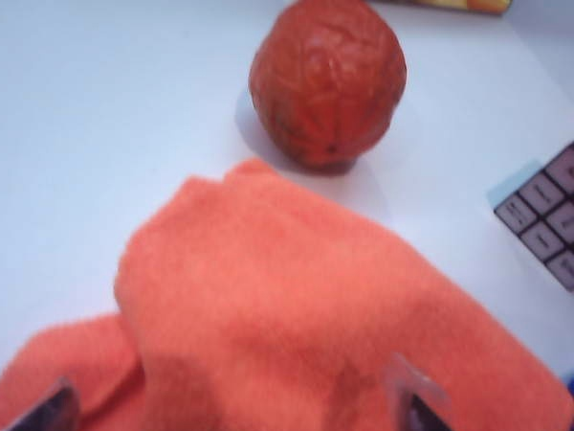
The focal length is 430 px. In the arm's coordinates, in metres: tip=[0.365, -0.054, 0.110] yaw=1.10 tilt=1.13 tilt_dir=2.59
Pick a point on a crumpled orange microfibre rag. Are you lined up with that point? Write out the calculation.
Crumpled orange microfibre rag: at (324, 353)
Spot straight below the gripper: (226, 422)
Gap right in the image ≈ 0.028 m
Gap up in the image ≈ 0.021 m
Image right, in the arm's axes = (cos(yaw), sin(yaw)) = (cos(1.10), sin(1.10)) = (0.454, 0.891)
Image up, in the arm's axes = (-sin(yaw), cos(yaw)) = (-0.891, 0.454)
Move = gap right · image right + gap up · image up = 0.028 · (0.454, 0.891) + 0.021 · (-0.891, 0.454) = (-0.006, 0.034) m
Goal = tip + move = (0.365, -0.054) + (-0.006, 0.034) = (0.359, -0.020) m
Distance to move = √((-0.006)² + 0.034²) = 0.035 m
Lined up (within 0.02 m)? 0.035 ≥ 0.02, so no
